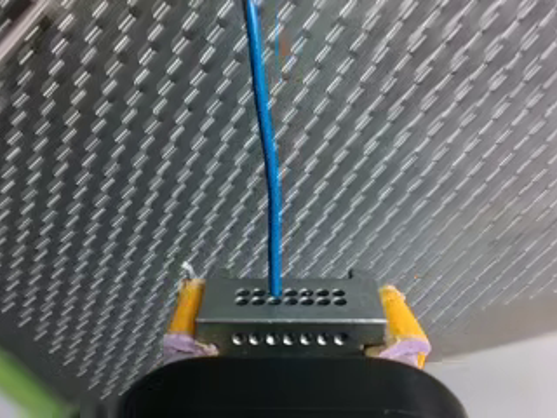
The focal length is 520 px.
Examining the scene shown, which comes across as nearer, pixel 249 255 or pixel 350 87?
pixel 350 87

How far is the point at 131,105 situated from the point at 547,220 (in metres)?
0.296

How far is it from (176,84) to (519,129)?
0.691 ft

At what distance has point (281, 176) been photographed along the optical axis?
0.341 meters

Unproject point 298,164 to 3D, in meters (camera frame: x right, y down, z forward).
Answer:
(0.013, -0.028, 0.337)

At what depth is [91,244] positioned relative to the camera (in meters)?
0.372

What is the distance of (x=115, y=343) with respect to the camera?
44.7 cm

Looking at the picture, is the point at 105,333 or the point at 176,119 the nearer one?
the point at 176,119

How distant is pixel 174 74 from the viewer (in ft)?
0.963

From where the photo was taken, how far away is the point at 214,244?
1.238 feet

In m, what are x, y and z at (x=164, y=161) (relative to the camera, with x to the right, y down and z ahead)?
(-0.071, -0.030, 0.330)

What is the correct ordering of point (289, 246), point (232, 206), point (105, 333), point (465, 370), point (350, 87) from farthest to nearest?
1. point (465, 370)
2. point (105, 333)
3. point (289, 246)
4. point (232, 206)
5. point (350, 87)

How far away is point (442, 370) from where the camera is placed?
0.495 meters

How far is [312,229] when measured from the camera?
1.223 feet

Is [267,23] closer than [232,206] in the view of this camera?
Yes

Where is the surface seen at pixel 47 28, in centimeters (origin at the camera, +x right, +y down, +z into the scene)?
(-11.9, -9.3, 27.5)

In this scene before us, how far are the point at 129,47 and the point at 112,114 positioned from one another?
4.3 cm

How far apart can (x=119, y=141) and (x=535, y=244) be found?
305 mm

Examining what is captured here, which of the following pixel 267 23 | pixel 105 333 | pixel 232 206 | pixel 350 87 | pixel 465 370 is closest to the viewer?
pixel 267 23

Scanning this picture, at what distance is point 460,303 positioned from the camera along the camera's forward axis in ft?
1.420

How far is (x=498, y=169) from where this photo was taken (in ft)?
1.137

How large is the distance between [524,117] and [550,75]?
0.028m

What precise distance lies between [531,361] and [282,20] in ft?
1.318
